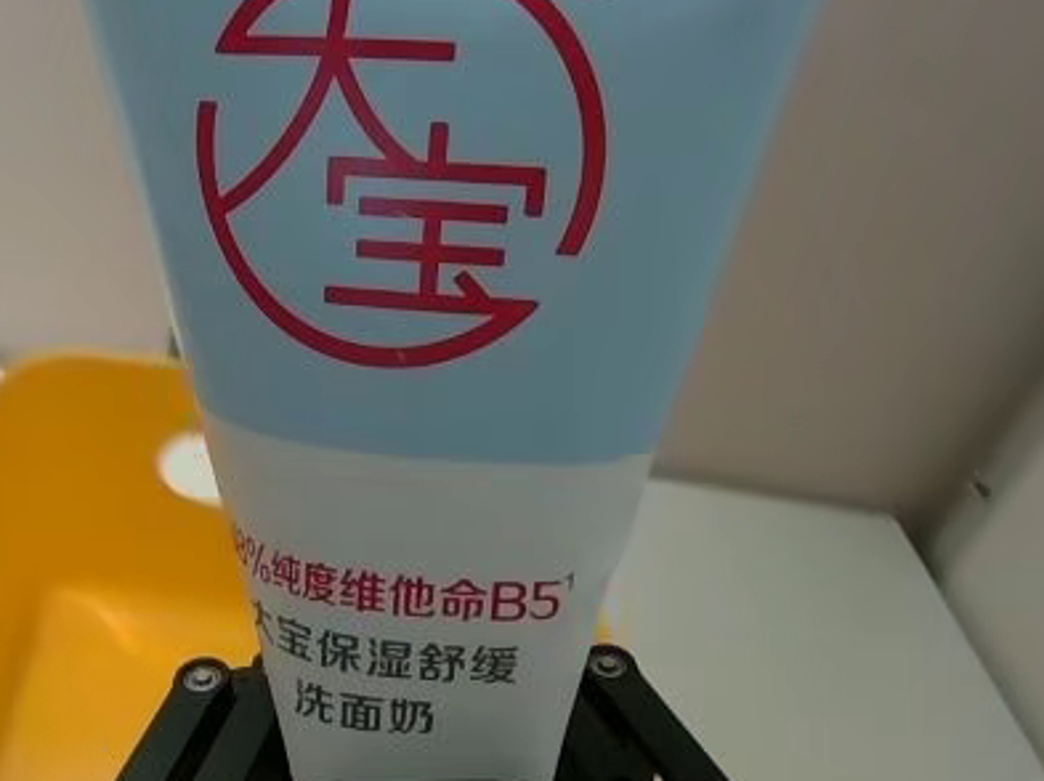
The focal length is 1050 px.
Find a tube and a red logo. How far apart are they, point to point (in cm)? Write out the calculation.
Tube: pixel (450, 70), depth ≈ 8.1 cm
Red logo: pixel (431, 274), depth ≈ 8.9 cm
Gap in the image plane ≈ 1.5 cm
Depth gap = 8.9 − 8.1 = 0.8 cm
Total distance = √(gap in the image plane² + depth gap²) = √(1.5² + 0.8²) = 1.7 cm
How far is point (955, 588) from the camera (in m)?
0.501
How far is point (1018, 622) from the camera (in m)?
0.454
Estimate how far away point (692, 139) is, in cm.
8.5
